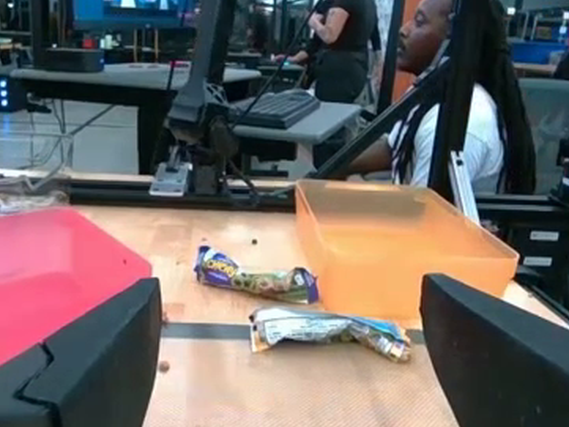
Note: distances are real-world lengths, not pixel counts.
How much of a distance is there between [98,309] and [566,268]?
922 mm

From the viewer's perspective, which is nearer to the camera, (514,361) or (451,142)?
(514,361)

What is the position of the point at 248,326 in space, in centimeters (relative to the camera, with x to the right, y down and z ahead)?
(-3.4, 10.3, 46.4)

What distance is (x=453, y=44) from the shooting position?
74.4 centimetres

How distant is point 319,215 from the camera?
72.8 cm

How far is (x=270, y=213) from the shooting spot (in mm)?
762

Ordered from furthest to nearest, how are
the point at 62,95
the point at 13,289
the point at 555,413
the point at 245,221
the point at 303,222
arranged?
the point at 62,95
the point at 245,221
the point at 303,222
the point at 13,289
the point at 555,413

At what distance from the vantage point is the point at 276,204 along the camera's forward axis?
0.782m

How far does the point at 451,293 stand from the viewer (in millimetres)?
96

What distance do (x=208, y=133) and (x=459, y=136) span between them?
0.373 m

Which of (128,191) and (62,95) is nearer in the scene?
(128,191)

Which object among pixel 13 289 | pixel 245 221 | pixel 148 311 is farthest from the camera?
pixel 245 221

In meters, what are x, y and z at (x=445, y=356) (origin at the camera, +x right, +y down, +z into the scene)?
(0.030, 0.027, 0.098)

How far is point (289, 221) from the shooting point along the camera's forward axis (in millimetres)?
739

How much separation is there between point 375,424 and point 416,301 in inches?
6.64

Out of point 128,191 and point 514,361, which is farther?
point 128,191

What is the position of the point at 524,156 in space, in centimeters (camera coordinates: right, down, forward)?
(58.1, -13.9, 129.1)

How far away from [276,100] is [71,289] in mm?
967

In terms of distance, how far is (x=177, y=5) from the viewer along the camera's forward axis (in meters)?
1.586

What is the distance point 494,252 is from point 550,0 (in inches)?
212.13

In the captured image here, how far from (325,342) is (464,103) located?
0.472 metres

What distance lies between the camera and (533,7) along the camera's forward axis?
5.032 m

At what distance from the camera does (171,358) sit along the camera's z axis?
40.9 centimetres
